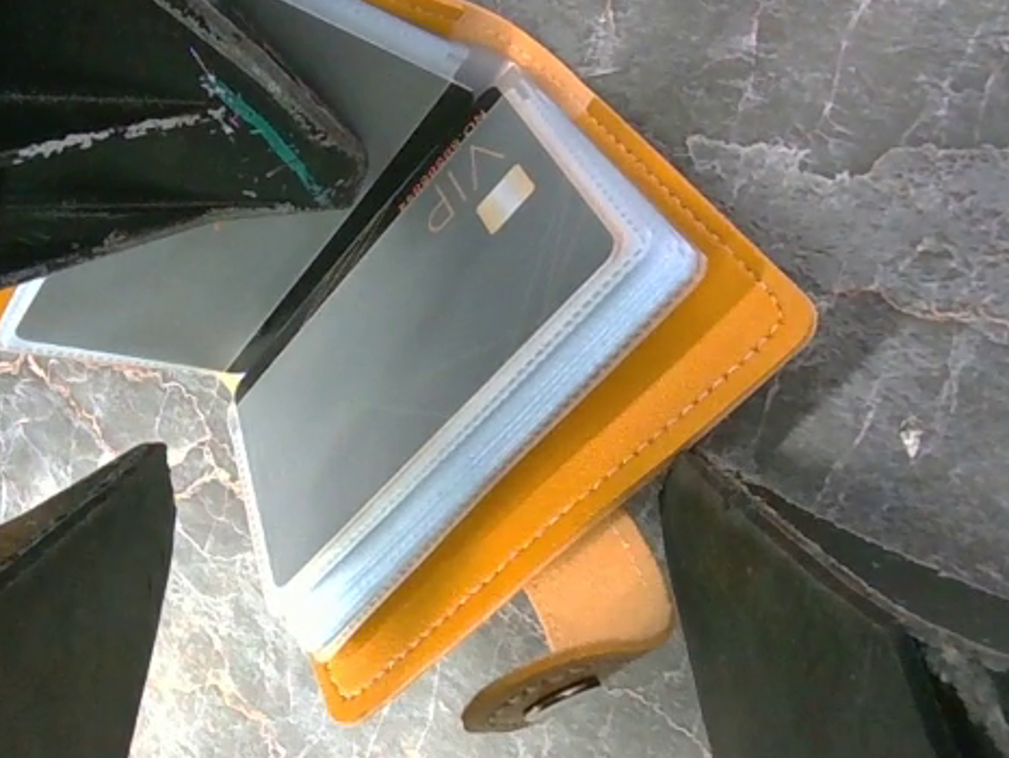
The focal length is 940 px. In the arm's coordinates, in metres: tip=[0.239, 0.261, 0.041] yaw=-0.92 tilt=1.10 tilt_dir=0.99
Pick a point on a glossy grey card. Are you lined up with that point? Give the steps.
Glossy grey card: pixel (496, 243)
Spot straight below the gripper: (416, 461)
Offset right in the image: about 0.010 m
Offset up in the image: about 0.036 m
Image right, in the arm's axes = (cos(yaw), sin(yaw)) = (cos(-0.92), sin(-0.92)) = (0.606, -0.796)
Image up, in the arm's axes = (-sin(yaw), cos(yaw)) = (0.796, 0.606)
Move = offset right * image right + offset up * image up = 0.010 * (0.606, -0.796) + 0.036 * (0.796, 0.606) = (0.035, 0.014) m
New position = tip + move = (0.239, 0.261) + (0.035, 0.014) = (0.274, 0.275) m
Length of the move = sqrt(0.035^2 + 0.014^2) = 0.038 m
Lined up (within 0.02 m)? 0.038 >= 0.02, so no
